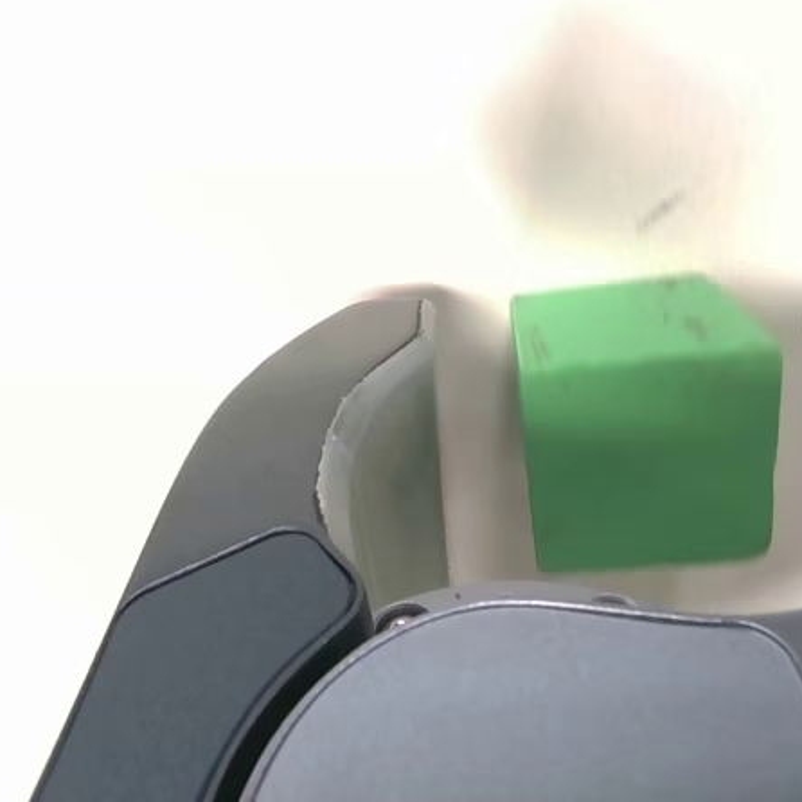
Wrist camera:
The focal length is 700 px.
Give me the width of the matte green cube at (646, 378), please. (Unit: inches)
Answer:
1.6 in
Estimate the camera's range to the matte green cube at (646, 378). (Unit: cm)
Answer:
11.1 cm
